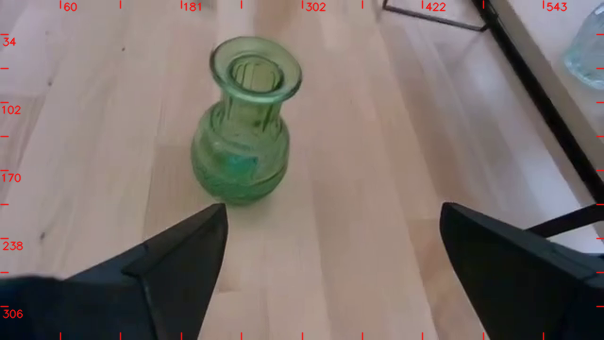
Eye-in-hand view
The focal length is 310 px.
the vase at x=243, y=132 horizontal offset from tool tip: 0.047 metres left
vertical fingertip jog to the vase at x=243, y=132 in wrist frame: 0.009 metres up
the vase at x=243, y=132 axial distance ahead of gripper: 0.092 metres
